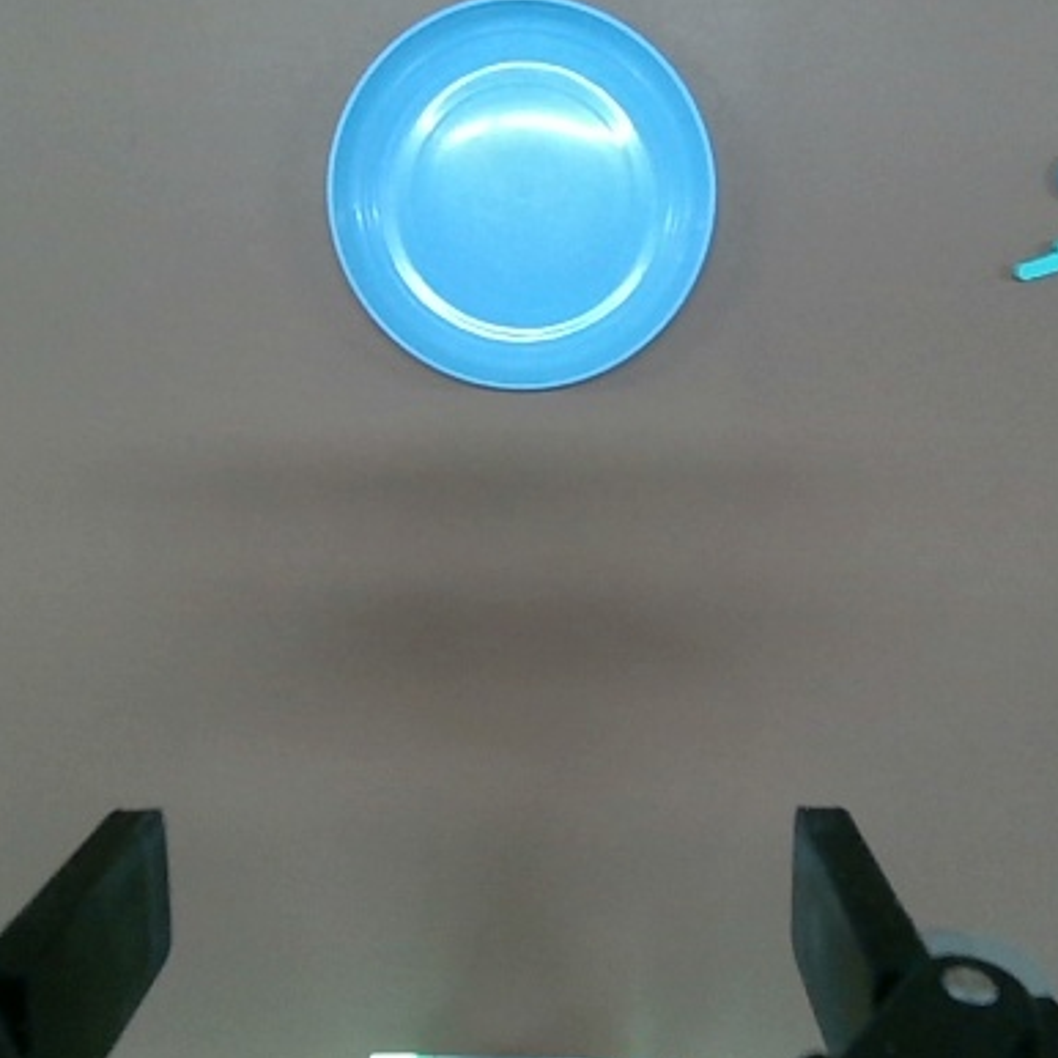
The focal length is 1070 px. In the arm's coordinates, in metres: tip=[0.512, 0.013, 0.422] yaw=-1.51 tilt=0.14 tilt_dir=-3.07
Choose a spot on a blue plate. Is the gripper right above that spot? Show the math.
Blue plate: at (519, 193)
Where the gripper would land: (529, 369)
Gap right in the image ≈ -0.002 m
Gap up in the image ≈ 0.092 m
Image right, in the arm's axes = (cos(yaw), sin(yaw)) = (cos(-1.51), sin(-1.51)) = (0.061, -0.998)
Image up, in the arm's axes = (-sin(yaw), cos(yaw)) = (0.998, 0.061)
Move = gap right × image right + gap up × image up = -0.002 × (0.061, -0.998) + 0.092 × (0.998, 0.061) = (0.092, 0.008) m
Goal = tip + move = (0.512, 0.013) + (0.092, 0.008) = (0.604, 0.021) m
Length of the move = √(0.092² + 0.008²) = 0.092 m
Lined up (within 0.02 m)? 0.092 ≥ 0.02, so no
